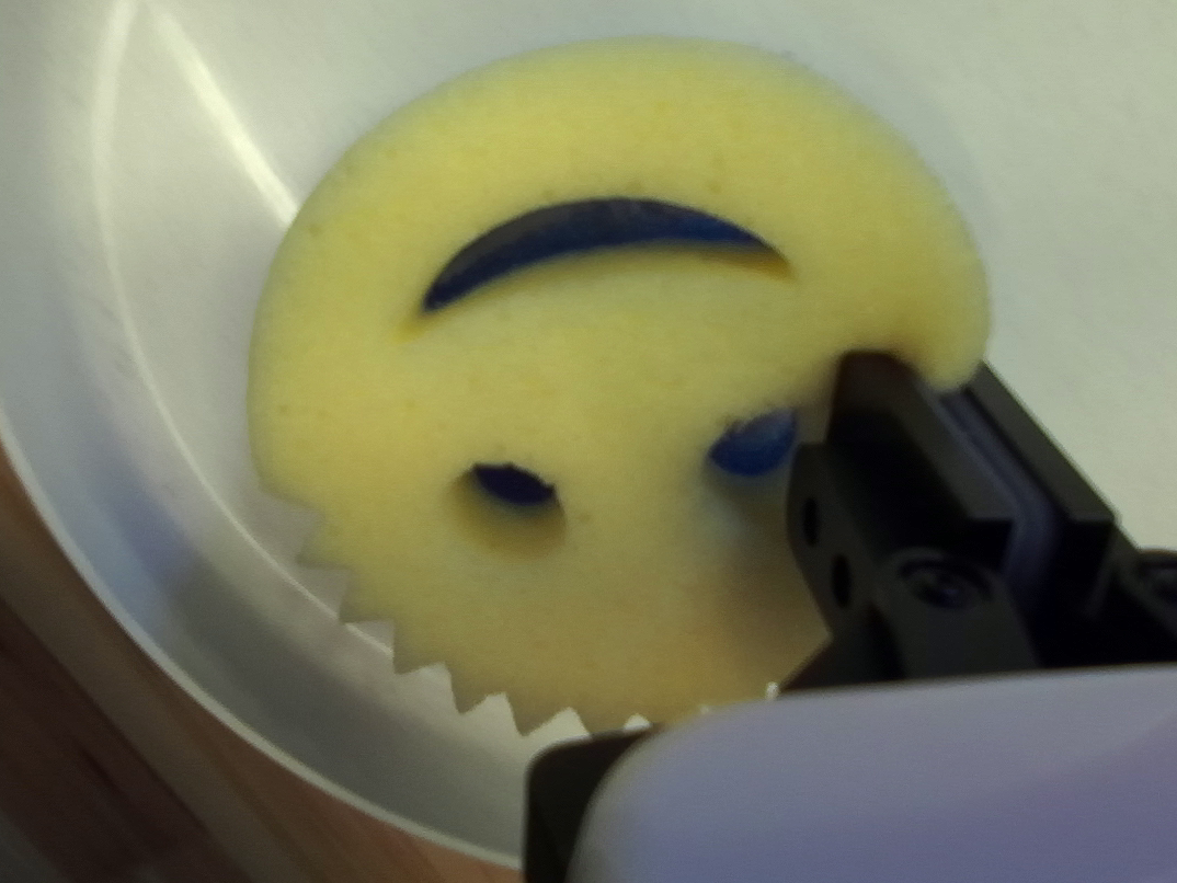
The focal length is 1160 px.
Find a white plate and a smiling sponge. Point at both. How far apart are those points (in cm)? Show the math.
White plate: at (1161, 20), depth ≈ 17.2 cm
Smiling sponge: at (511, 360), depth ≈ 15.5 cm
Gap across the image ≈ 11.0 cm
Depth gap = 17.2 − 15.5 = 1.7 cm
Distance = √(gap across the image² + depth gap²) = √(11.0² + 1.7²) = 11.1 cm
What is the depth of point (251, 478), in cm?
20.7
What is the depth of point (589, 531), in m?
0.166
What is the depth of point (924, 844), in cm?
6.8
